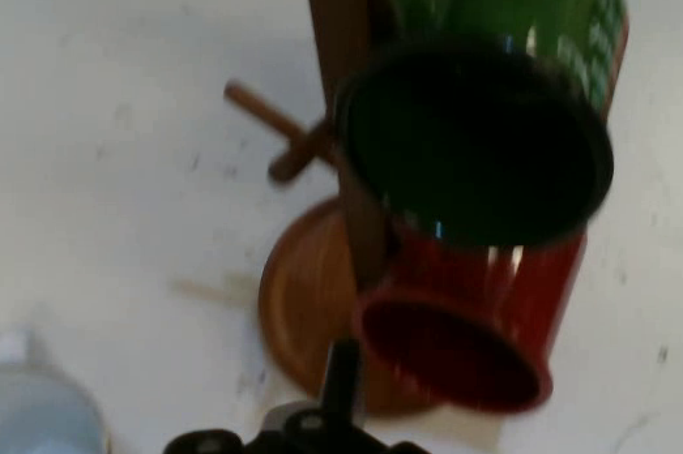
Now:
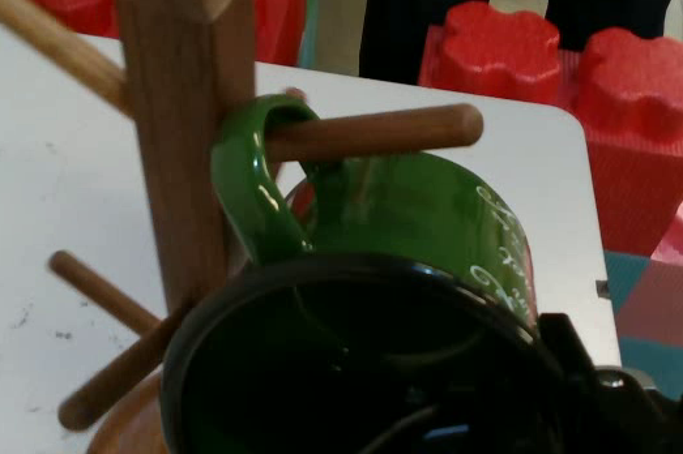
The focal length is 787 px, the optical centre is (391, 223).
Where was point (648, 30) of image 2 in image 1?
out of view
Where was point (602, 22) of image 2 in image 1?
out of view
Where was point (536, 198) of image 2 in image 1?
out of view
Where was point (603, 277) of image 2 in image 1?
out of view
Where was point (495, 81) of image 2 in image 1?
out of view
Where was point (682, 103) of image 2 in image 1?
out of view
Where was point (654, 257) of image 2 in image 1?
out of view
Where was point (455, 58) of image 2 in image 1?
out of view
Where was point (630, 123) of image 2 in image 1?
out of view
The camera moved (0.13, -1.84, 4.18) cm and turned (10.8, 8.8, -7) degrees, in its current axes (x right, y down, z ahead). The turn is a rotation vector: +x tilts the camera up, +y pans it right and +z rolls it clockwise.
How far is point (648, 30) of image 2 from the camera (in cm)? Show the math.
Same point in image 1: out of view, so can't triangulate
Depth ≈ 105.9 cm
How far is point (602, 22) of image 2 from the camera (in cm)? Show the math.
Same point in image 1: out of view, so can't triangulate
Depth ≈ 103.5 cm
